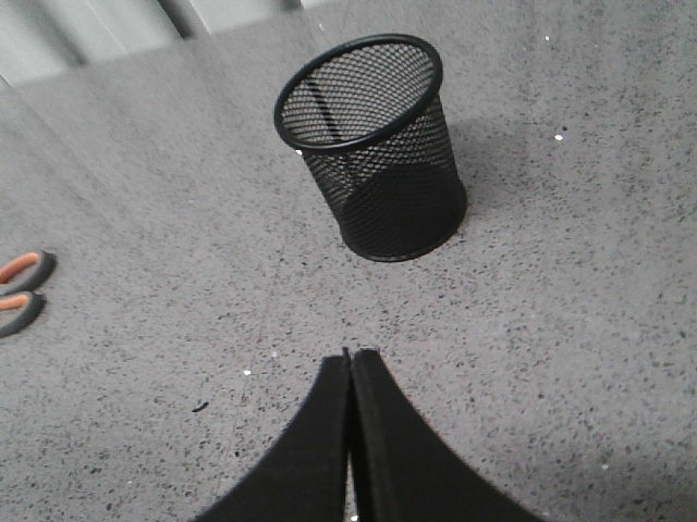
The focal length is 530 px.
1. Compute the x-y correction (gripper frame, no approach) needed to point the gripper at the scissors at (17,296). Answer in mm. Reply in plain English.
The in-plane displacement from the gripper axis to the scissors at (17,296) amounts to 247 mm left and 103 mm down.
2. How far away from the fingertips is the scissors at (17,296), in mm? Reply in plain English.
The gap from the gripper tips to the scissors at (17,296) is around 380 mm.
